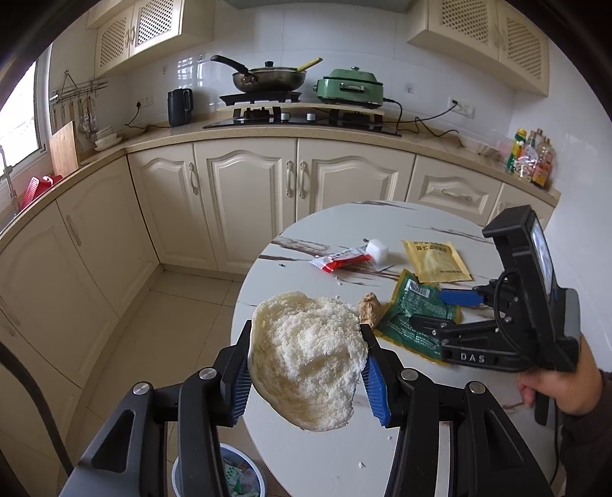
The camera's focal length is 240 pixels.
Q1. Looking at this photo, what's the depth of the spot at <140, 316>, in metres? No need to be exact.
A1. 1.14 metres or so.

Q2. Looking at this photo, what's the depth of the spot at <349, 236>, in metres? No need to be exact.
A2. 0.39 metres or so.

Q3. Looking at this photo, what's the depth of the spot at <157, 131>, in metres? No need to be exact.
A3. 1.09 metres or so.

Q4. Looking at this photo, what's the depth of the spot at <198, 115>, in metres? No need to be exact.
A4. 1.21 metres or so.

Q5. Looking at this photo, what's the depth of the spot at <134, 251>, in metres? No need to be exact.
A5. 1.06 metres or so.

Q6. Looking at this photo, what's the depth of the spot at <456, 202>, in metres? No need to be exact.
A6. 0.82 metres or so.

